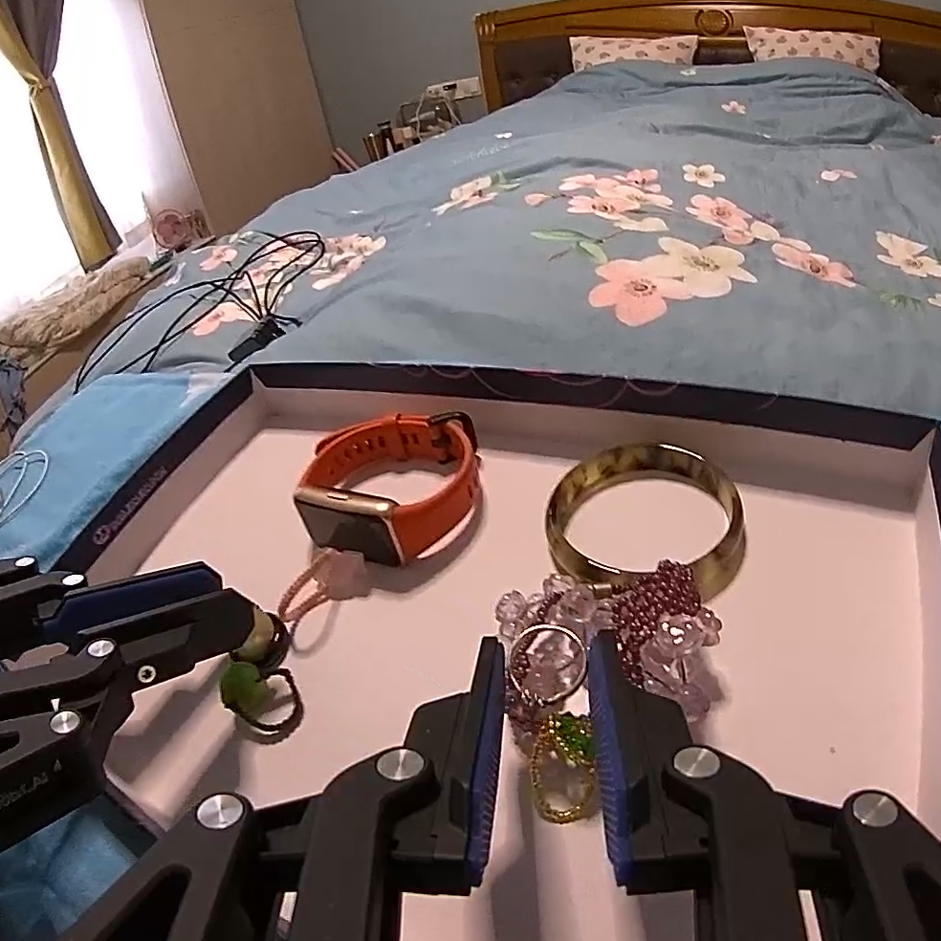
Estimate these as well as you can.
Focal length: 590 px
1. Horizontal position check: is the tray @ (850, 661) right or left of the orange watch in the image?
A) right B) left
A
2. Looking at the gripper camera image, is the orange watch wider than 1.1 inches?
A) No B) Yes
B
